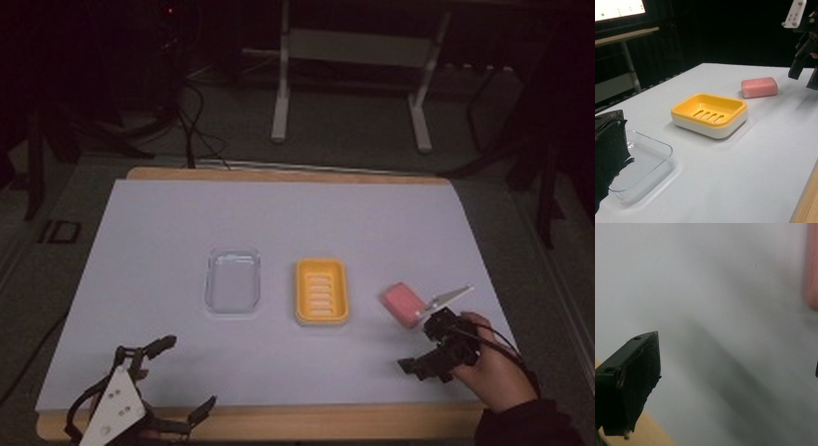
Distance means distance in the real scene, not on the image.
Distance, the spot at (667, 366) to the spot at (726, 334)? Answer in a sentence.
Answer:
The spot at (726, 334) lies at a distance from the spot at (667, 366) of about 4.6 centimetres.
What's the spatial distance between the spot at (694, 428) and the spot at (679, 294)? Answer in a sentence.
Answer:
A straight line from the spot at (694, 428) to the spot at (679, 294) would be 9.3 centimetres long.
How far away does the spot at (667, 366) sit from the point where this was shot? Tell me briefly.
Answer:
The camera depth at the spot at (667, 366) is 14.3 centimetres.
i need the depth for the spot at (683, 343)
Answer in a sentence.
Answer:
From where the picture was taken, the spot at (683, 343) is about 14.3 centimetres away.
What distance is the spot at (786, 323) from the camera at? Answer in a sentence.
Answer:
From the lens, the spot at (786, 323) is about 13.5 centimetres away.
